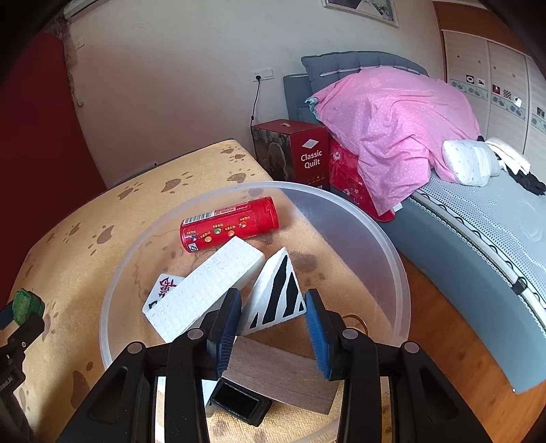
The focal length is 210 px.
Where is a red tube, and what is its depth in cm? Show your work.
Pixel: (245, 220)
Edge pixels: (180, 237), (276, 212)
Size in the image = √((276 - 180)² + (237 - 212)²) = 99 px
Actual size ≈ 9.0 cm
Depth = focal length × actual size / size in the image = 210 × 9.0 / 99 = 19.1 cm
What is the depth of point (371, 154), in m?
0.89
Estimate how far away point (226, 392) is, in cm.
8.7
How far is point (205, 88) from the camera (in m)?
1.12
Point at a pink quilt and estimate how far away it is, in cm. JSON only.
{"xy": [393, 117], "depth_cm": 70.8}
